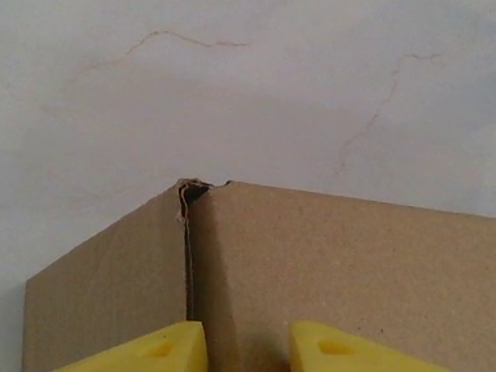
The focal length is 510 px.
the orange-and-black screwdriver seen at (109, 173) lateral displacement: Not in the image.
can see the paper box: Yes.
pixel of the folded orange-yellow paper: Folded orange-yellow paper not found.
